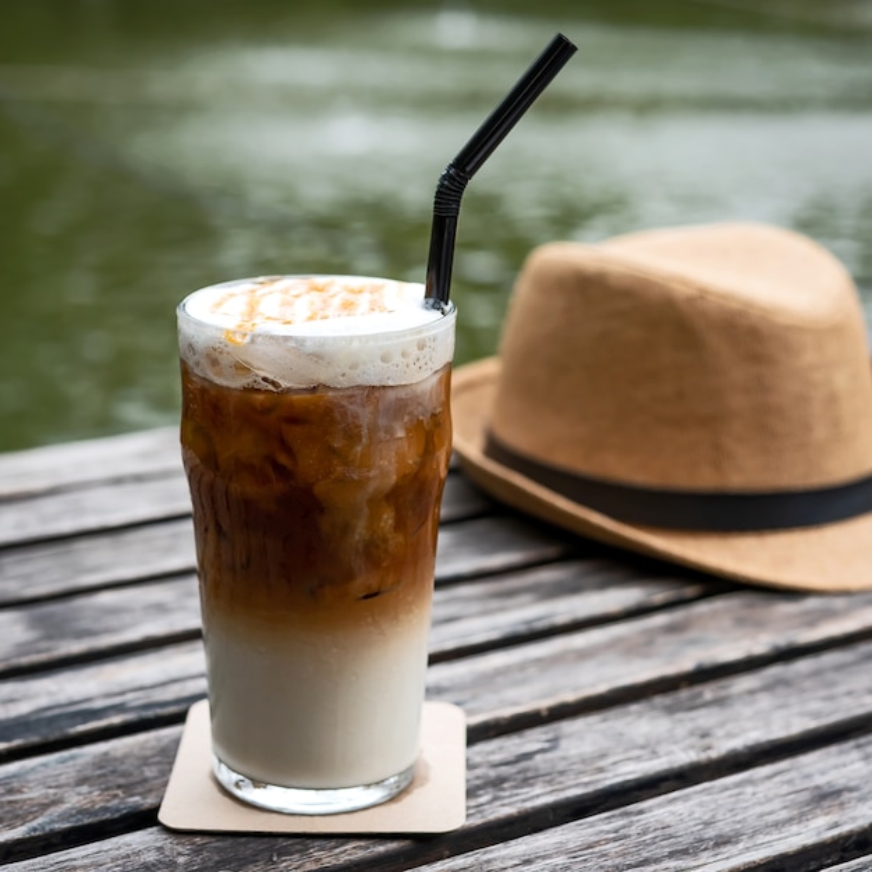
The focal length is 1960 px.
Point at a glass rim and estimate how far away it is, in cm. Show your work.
Pixel: (298, 329)
Endpoints: (176, 312), (454, 318)
Span in the image = sqrt((454 - 176)**2 + (318 - 312)**2) = 278 px
Physical span ~ 8.0 cm
Distance from the camera = focal length * physical span / span in the image = 1960 * 8.0 / 278 = 56.4 cm
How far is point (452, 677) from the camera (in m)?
0.708
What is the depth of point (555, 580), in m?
0.794
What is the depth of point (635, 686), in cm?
70.0
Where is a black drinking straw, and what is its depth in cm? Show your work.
Pixel: (477, 159)
Endpoints: (426, 301), (557, 34)
Span in the image = sqrt((557 - 426)**2 + (301 - 34)**2) = 297 px
Physical span ~ 8.8 cm
Distance from the camera = focal length * physical span / span in the image = 1960 * 8.8 / 297 = 58.1 cm
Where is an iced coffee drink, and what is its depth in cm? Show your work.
Pixel: (316, 527)
Endpoints: (312, 276), (316, 811)
Span in the image = sqrt((316 - 312)**2 + (811 - 276)**2) = 535 px
Physical span ~ 16.1 cm
Distance from the camera = focal length * physical span / span in the image = 1960 * 16.1 / 535 = 59.0 cm
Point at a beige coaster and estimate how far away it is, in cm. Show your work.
Pixel: (389, 816)
Endpoints: (163, 797), (464, 780)
Span in the image = sqrt((464 - 163)**2 + (797 - 780)**2) = 301 px
Physical span ~ 9.5 cm
Distance from the camera = focal length * physical span / span in the image = 1960 * 9.5 / 301 = 61.9 cm
